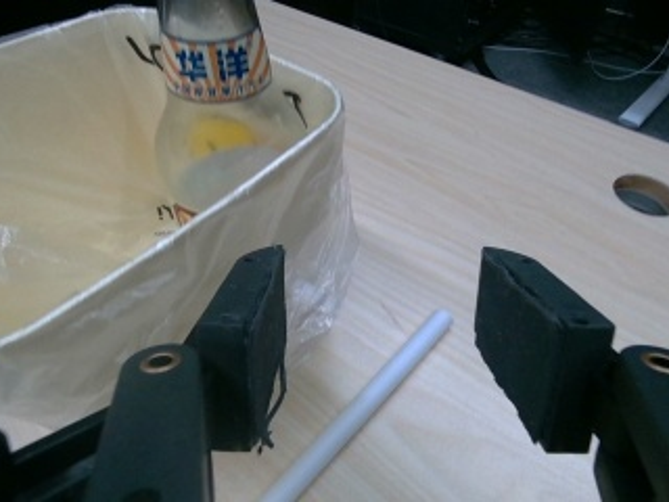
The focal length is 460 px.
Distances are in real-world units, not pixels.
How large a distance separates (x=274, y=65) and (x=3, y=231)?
0.418 feet

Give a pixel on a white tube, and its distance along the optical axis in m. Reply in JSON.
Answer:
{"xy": [366, 402], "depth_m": 0.239}

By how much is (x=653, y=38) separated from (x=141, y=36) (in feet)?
7.264

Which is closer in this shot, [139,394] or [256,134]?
[139,394]

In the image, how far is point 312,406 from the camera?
24.2 centimetres

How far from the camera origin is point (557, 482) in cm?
21.6

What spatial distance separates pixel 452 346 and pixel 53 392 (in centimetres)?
20.3

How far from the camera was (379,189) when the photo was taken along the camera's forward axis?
0.356 meters

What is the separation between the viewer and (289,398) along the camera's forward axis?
0.803 ft

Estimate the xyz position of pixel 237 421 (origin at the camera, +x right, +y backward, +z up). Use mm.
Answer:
(-16, -73, -27)

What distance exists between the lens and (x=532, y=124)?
0.414 meters

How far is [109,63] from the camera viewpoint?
9.49 inches

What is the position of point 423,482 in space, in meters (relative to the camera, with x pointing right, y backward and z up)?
(0.043, -0.217, -0.111)

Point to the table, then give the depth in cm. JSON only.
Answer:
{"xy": [527, 189], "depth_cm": 35.5}

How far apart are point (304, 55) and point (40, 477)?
50.6cm

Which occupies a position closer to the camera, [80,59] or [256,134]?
[256,134]

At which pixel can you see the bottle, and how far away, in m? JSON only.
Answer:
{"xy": [214, 95], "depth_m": 0.149}

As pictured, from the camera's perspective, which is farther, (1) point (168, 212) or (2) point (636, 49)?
(2) point (636, 49)

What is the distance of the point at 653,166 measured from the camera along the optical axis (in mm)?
374

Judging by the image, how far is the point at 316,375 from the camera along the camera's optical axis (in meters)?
0.253
